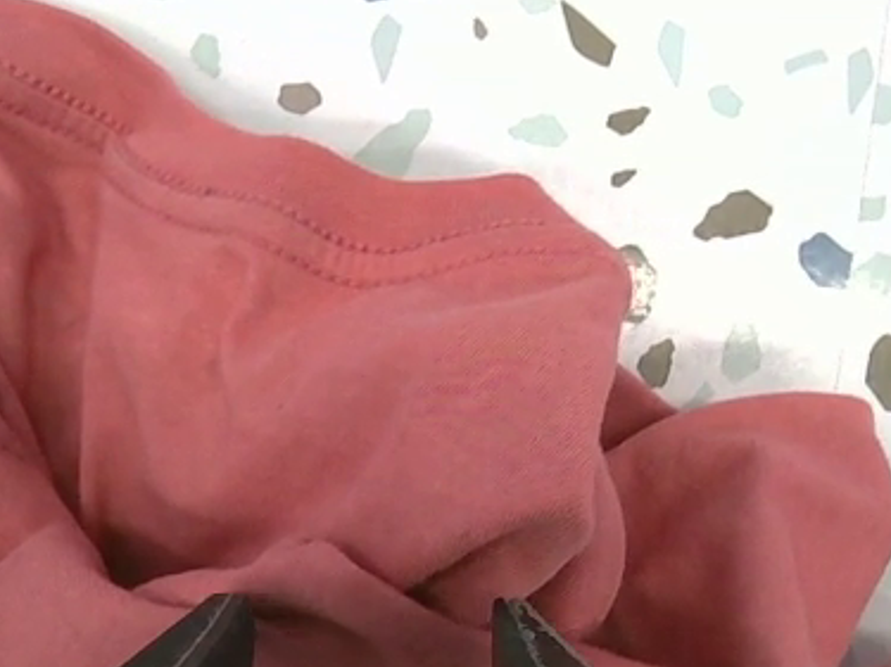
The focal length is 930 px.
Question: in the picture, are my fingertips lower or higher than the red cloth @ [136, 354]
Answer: Lower

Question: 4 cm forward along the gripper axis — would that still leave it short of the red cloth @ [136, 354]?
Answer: Yes

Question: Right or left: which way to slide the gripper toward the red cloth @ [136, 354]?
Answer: left

